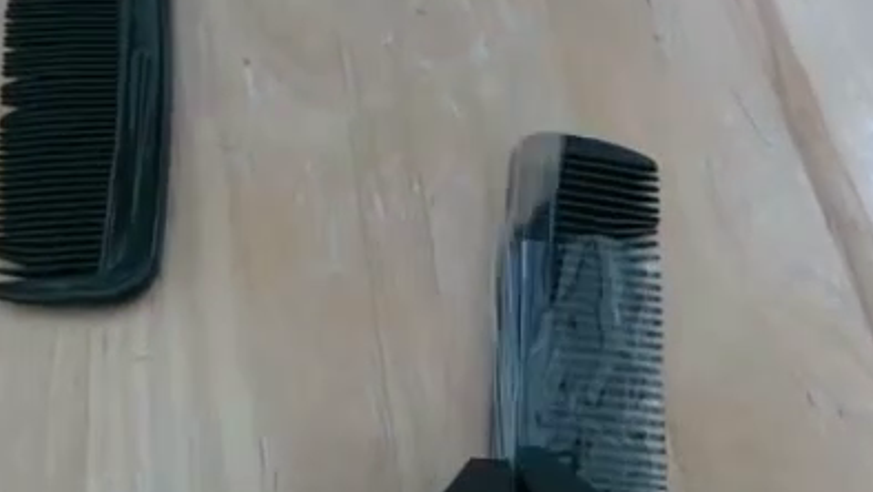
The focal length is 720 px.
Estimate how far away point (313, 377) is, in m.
0.115
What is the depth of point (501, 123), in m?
0.141
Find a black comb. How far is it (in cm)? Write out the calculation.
Pixel: (83, 147)
Endpoints: (3, 117), (169, 126)
Span in the image = √((169 − 3)² + (126 − 117)²) = 166 px
Real span ≈ 2.8 cm
Distance = focal length × real span ÷ span in the image = 720 × 2.8 ÷ 166 = 12.1 cm
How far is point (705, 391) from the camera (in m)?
0.124
